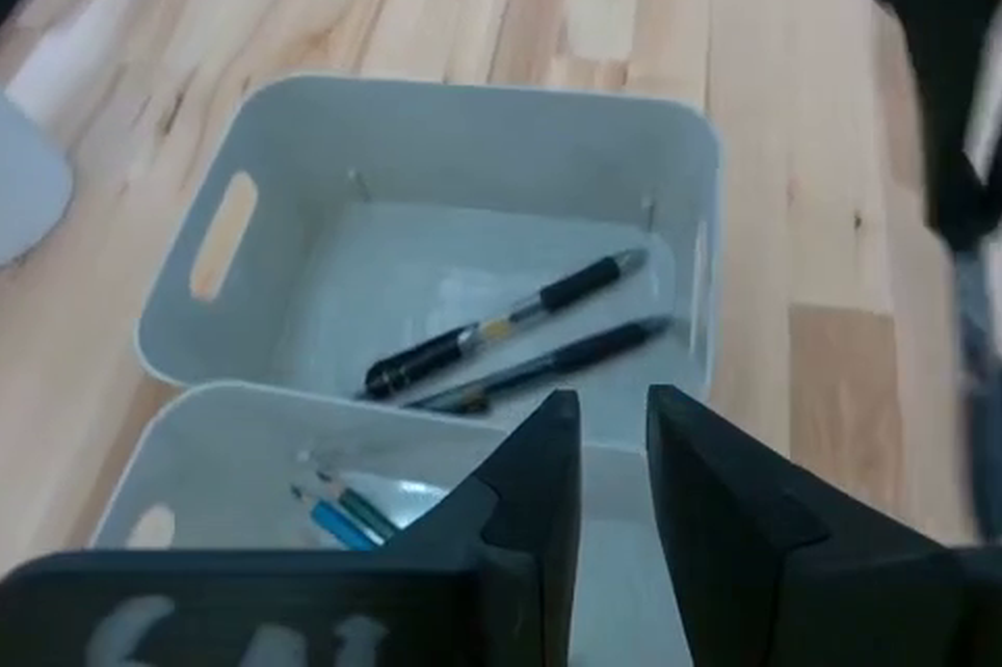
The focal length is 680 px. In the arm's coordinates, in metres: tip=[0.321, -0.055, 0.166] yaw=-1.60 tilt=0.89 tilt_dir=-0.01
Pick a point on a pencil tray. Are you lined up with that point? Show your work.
Pencil tray: pixel (404, 200)
Spot straight below the gripper: (587, 584)
Error right in the picture ≈ -0.087 m
Error up in the picture ≈ 0.178 m
Picture right, in the arm's axes = (cos(yaw), sin(yaw)) = (cos(-1.60), sin(-1.60)) = (-0.029, -1.000)
Picture up, in the arm's axes = (-sin(yaw), cos(yaw)) = (1.000, -0.029)
Move = error right * picture right + error up * picture up = -0.087 * (-0.029, -1.000) + 0.178 * (1.000, -0.029) = (0.181, 0.082) m
Goal = tip + move = (0.321, -0.055) + (0.181, 0.082) = (0.502, 0.027) m
Length of the move = sqrt(0.181^2 + 0.082^2) = 0.199 m
Lined up (within 0.02 m)? 0.199 >= 0.02, so no
